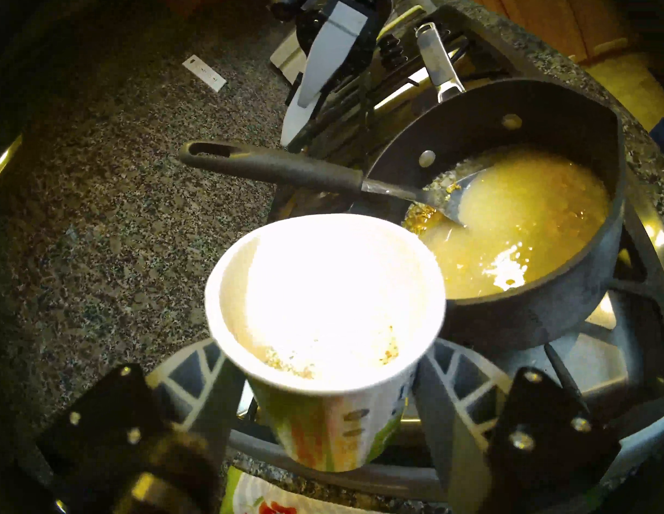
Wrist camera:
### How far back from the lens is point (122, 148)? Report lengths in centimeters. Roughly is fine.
Around 40 centimeters

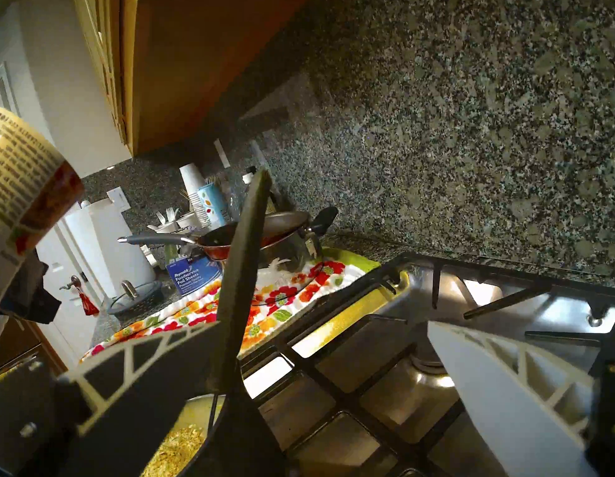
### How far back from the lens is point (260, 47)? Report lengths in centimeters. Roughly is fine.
Around 64 centimeters

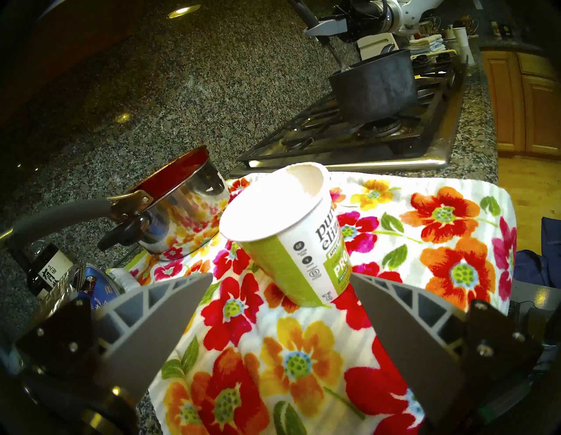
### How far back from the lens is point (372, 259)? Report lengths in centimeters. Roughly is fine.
Around 18 centimeters

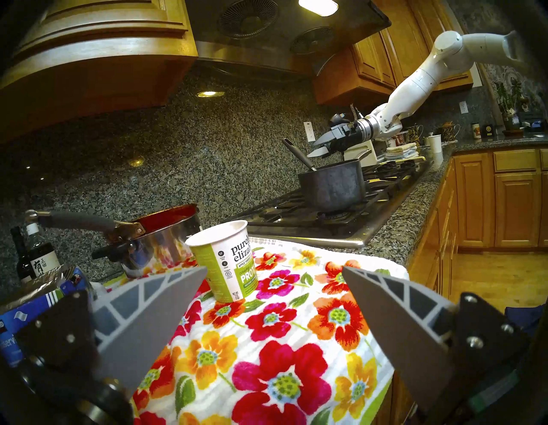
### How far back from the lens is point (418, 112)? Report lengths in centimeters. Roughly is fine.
Around 176 centimeters

